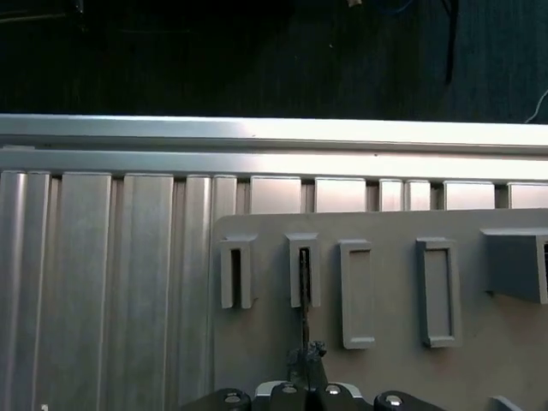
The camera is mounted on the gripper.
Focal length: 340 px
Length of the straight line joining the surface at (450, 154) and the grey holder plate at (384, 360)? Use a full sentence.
distance from the surface at (450, 154) to the grey holder plate at (384, 360) is roughly 13.1 centimeters
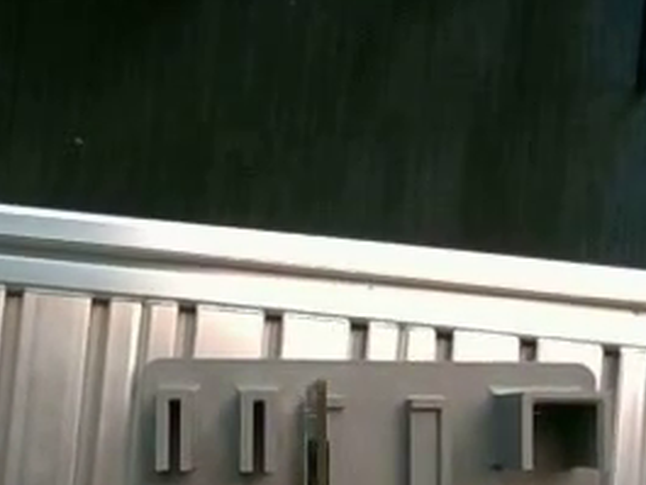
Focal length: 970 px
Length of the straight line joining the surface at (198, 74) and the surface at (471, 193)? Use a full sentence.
distance from the surface at (198, 74) to the surface at (471, 193) is roughly 38.8 centimeters
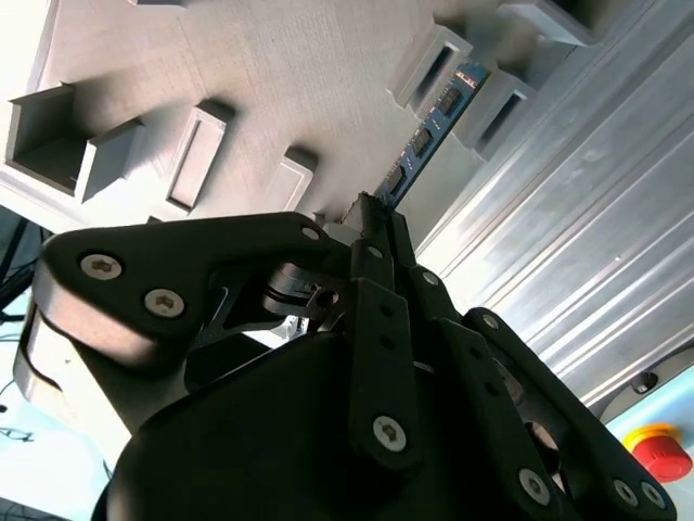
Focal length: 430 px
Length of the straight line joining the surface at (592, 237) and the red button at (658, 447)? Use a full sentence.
distance from the surface at (592, 237) to the red button at (658, 447) is roughly 13.6 centimeters
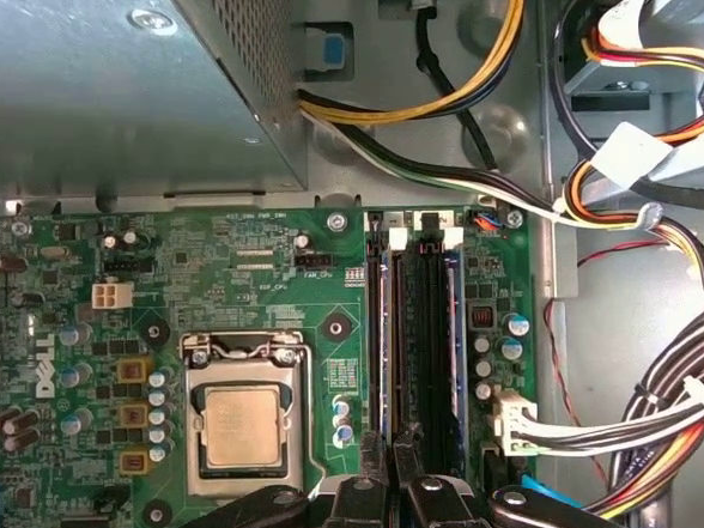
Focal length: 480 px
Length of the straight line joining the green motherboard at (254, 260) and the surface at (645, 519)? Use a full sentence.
distance from the green motherboard at (254, 260) to the surface at (645, 519) is roughly 16.1 centimeters
